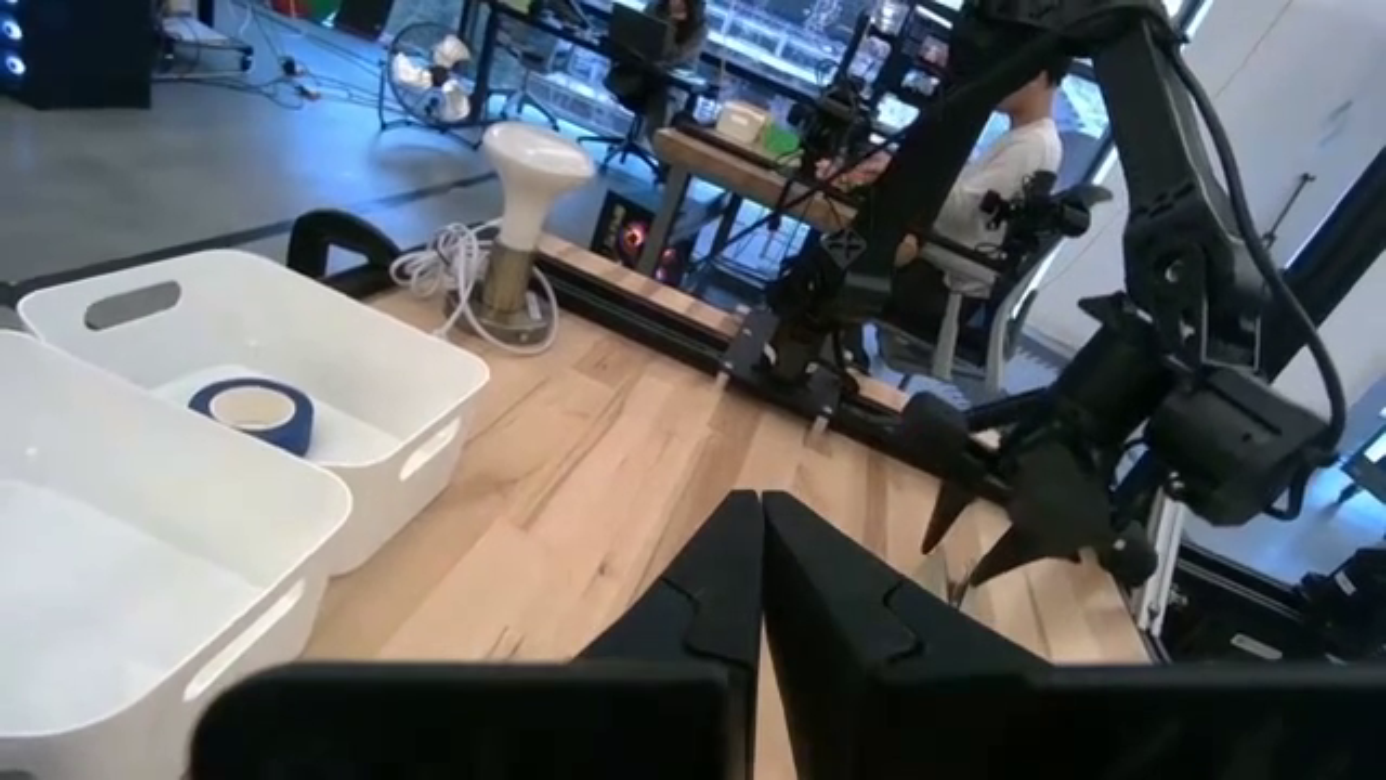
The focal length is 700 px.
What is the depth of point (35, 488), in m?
0.337
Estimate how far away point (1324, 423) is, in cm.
35.8
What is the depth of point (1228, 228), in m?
0.393
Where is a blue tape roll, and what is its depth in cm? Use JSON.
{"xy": [263, 408], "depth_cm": 40.3}
